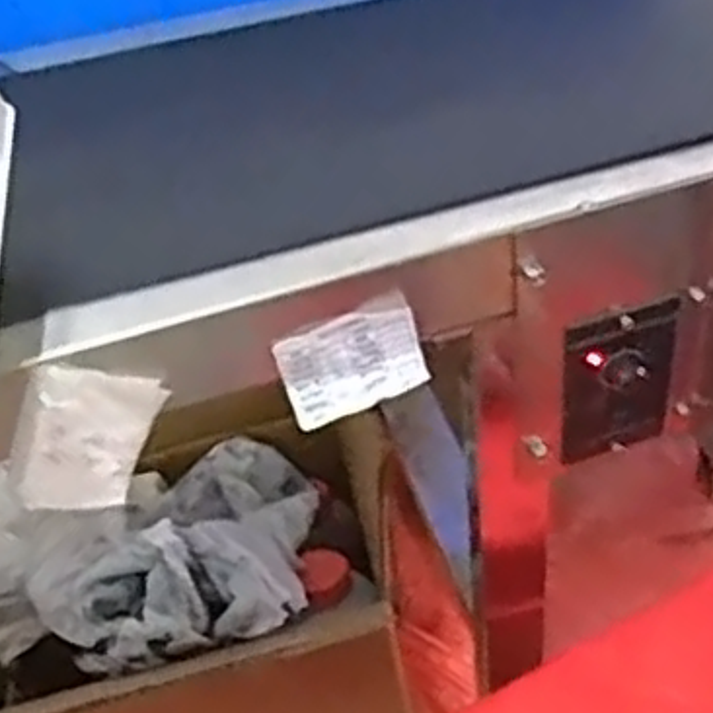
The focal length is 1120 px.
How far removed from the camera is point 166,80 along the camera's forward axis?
0.638 metres

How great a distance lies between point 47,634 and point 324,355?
0.523 meters

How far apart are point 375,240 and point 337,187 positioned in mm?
215

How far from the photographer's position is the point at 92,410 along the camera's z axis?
463mm

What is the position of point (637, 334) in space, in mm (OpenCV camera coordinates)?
(137, -11, 536)

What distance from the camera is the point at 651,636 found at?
0.625 metres

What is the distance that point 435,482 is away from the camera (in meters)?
0.762

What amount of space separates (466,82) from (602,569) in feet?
2.201

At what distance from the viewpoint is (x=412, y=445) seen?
2.599 feet

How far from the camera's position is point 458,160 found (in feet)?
2.271

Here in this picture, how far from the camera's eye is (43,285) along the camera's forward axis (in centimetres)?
61.7

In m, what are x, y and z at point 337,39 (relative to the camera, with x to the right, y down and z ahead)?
(-0.011, -0.188, 0.656)

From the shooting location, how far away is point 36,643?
2.962 feet

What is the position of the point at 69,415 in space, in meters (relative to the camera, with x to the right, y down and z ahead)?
(-0.113, 0.023, 0.460)

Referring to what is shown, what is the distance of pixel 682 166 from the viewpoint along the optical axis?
48.6 cm
